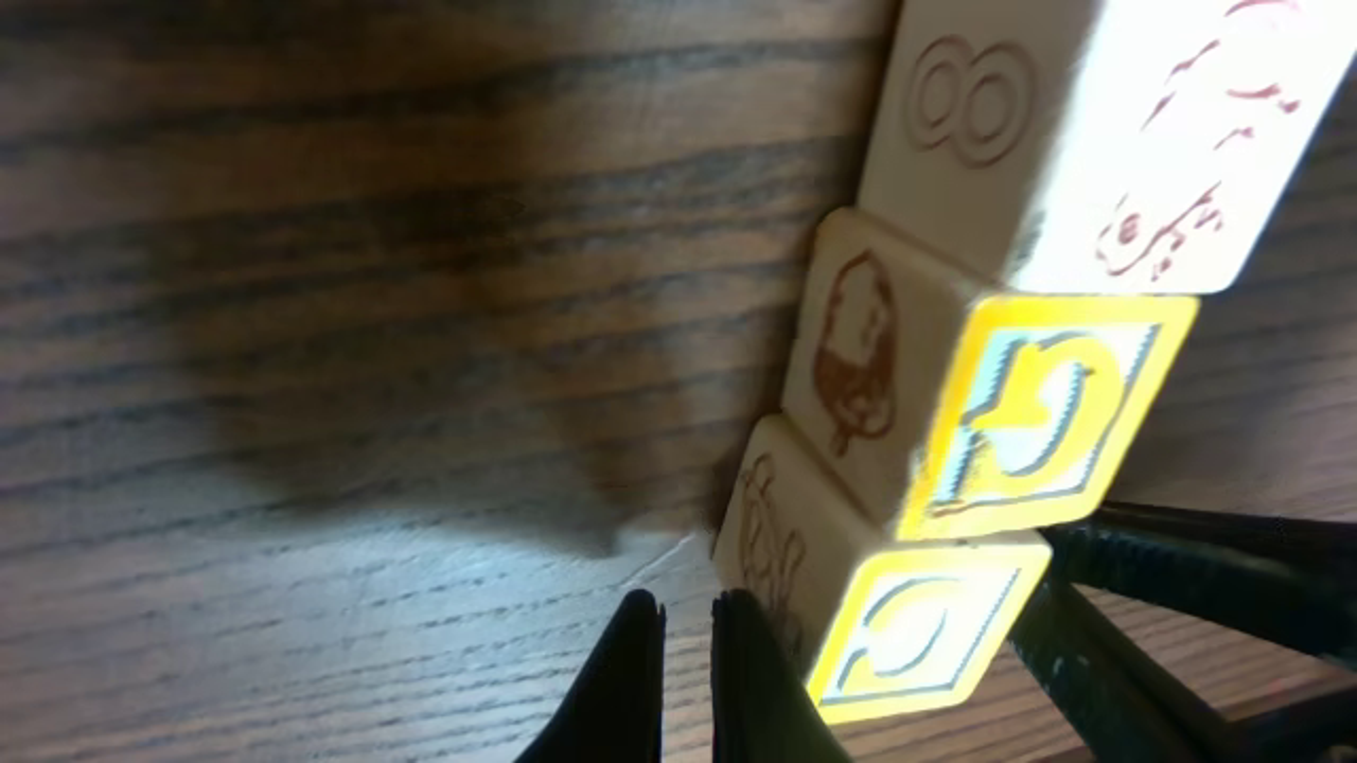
Estimate the camera's range to the animal block at pixel (967, 393). (in inches) Round it. Reply in plain English.
Answer: The animal block at pixel (967, 393) sits about 3 in away.
